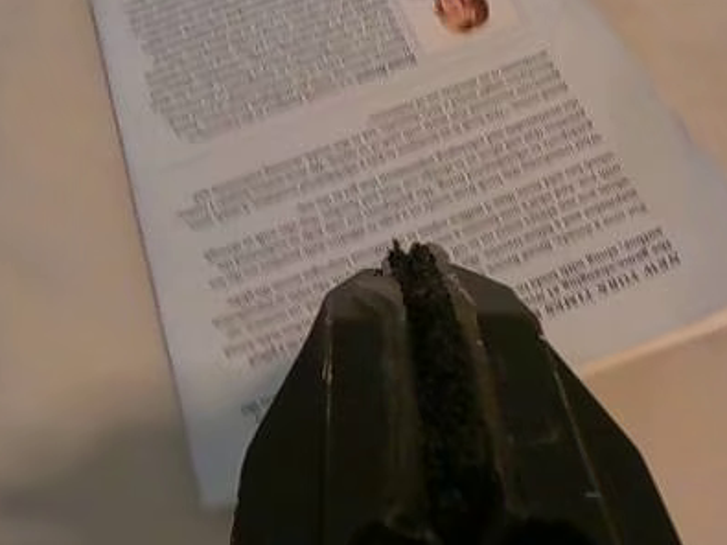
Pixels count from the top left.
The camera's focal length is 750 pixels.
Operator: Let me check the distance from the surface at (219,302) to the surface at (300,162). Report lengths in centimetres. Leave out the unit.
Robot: 4.5
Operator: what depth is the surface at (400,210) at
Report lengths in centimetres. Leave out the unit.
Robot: 19.7
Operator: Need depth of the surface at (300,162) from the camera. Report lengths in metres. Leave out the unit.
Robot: 0.205
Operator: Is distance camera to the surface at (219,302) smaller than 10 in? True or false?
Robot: True
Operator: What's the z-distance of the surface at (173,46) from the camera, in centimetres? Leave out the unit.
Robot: 22.4
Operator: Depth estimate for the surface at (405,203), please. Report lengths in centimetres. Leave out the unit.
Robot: 19.8
